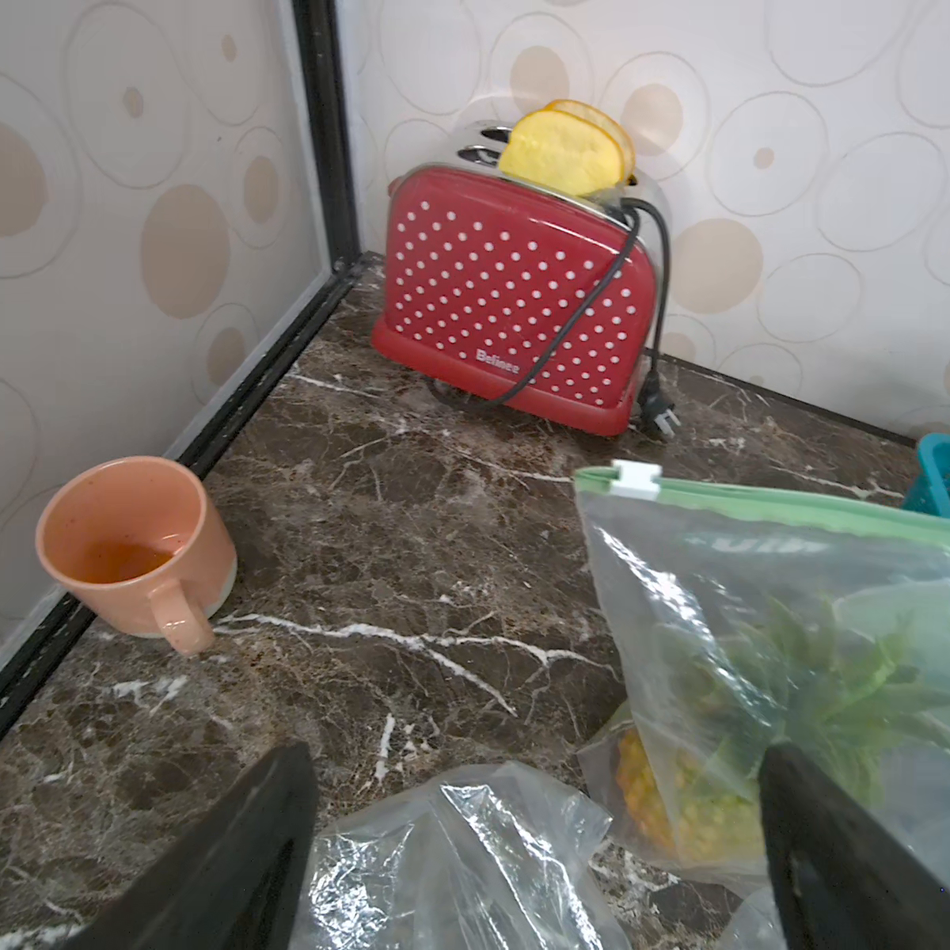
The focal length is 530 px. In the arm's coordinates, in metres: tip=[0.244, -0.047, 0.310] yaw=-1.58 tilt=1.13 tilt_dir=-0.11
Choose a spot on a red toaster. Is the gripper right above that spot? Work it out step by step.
Red toaster: at (502, 252)
Going straight down, the gripper lands at: (435, 868)
Error right in the picture ≈ 0.005 m
Error up in the picture ≈ 0.389 m
Picture right, in the arm's axes = (cos(yaw), sin(yaw)) = (cos(-1.58), sin(-1.58)) = (-0.009, -1.000)
Picture up, in the arm's axes = (-sin(yaw), cos(yaw)) = (1.000, -0.009)
Move = error right × picture right + error up × picture up = 0.005 × (-0.009, -1.000) + 0.389 × (1.000, -0.009) = (0.389, -0.009) m
Goal = tip + move = (0.244, -0.047) + (0.389, -0.009) = (0.633, -0.056) m
Length of the move = √(0.389² + (-0.009)²) = 0.389 m
Lined up (within 0.02 m)? 0.389 ≥ 0.02, so no
